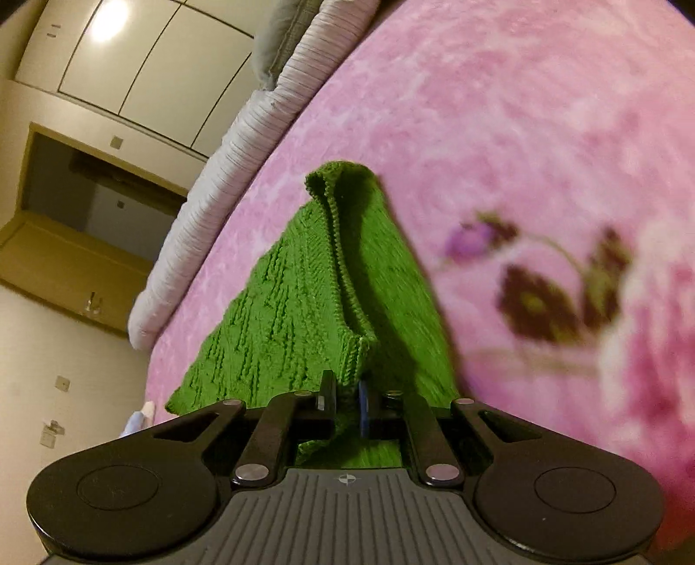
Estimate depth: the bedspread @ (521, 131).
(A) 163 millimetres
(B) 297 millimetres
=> A
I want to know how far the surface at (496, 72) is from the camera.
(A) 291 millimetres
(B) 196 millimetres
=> B
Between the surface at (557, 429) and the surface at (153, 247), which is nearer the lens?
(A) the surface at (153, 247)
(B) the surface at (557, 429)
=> B
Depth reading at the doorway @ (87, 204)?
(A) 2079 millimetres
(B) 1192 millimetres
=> A
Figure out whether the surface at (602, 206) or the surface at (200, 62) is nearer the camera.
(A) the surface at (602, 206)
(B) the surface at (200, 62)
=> A
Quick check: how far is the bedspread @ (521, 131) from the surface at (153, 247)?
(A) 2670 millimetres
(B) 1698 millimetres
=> A
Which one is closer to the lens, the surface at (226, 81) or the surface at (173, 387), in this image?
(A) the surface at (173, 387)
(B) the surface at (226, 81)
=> A
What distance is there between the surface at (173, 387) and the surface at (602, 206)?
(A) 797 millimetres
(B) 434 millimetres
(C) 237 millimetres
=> A
